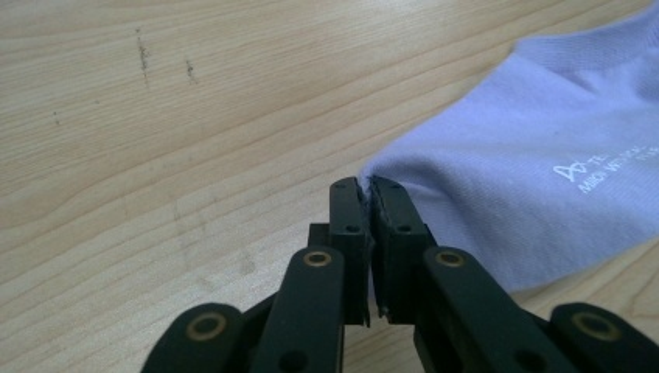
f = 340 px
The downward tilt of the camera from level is 67°.
